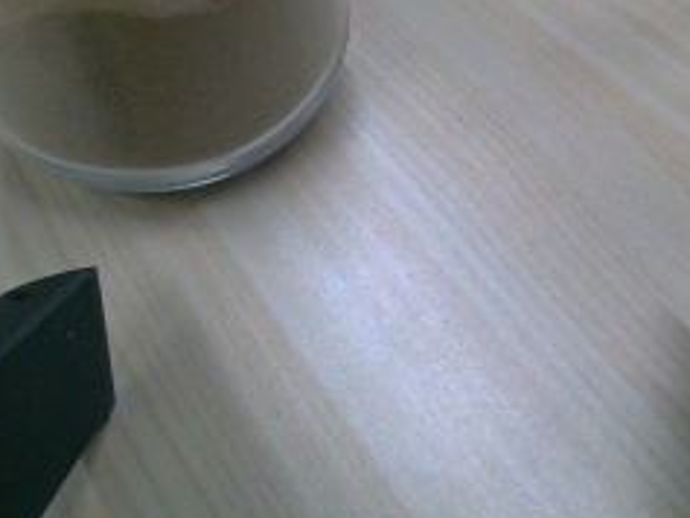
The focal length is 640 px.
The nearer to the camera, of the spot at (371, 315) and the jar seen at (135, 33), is the jar seen at (135, 33).
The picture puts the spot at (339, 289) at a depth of 14 centimetres.
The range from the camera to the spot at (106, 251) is 15 centimetres.
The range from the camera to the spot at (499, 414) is 13 centimetres.
